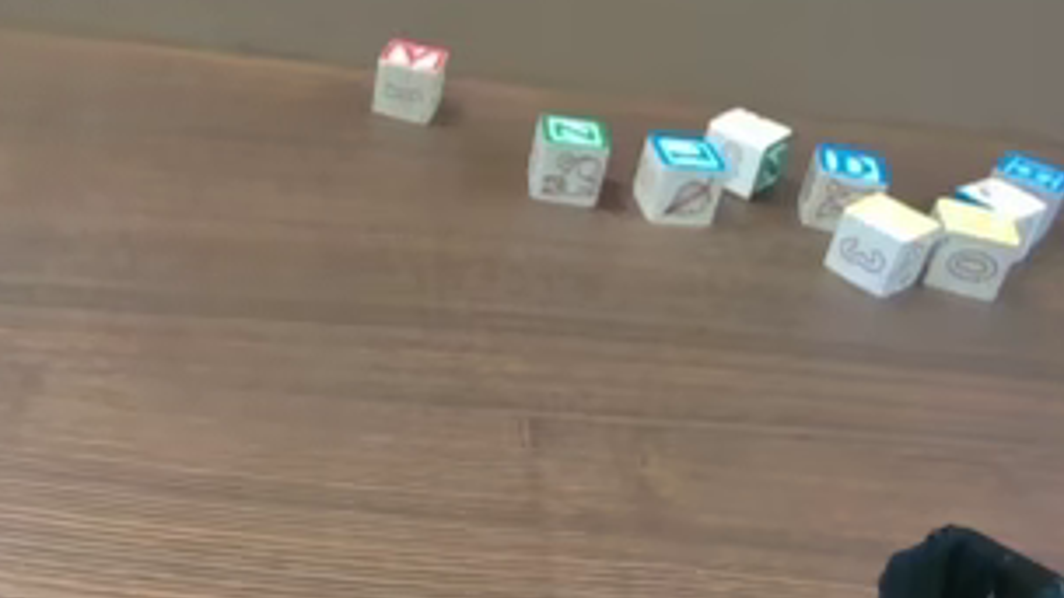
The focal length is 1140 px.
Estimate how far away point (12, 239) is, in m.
0.442
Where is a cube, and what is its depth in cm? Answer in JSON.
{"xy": [887, 236], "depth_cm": 47.3}
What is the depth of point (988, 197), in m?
0.510
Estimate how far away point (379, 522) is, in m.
0.335
